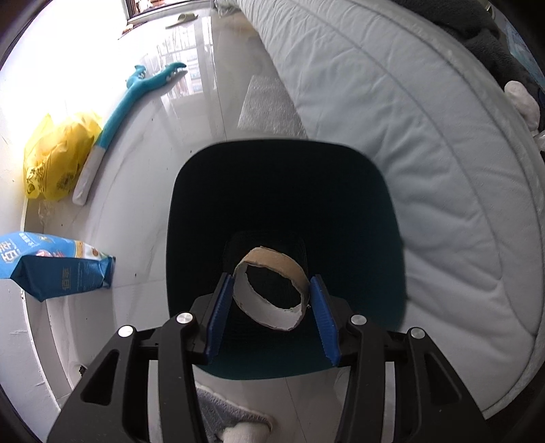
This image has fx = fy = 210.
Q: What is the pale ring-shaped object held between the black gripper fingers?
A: It looks like a roll of masking tape.
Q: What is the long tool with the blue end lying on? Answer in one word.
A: Floor
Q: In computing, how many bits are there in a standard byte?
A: Eight bits
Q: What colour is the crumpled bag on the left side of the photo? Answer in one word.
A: Yellow
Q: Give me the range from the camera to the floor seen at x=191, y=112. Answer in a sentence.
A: From the look of it, the floor seen at x=191, y=112 is 0.544 metres from the camera.
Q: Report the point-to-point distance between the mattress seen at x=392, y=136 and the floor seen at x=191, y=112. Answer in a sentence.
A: The direct distance between the mattress seen at x=392, y=136 and the floor seen at x=191, y=112 works out to 0.585 metres.
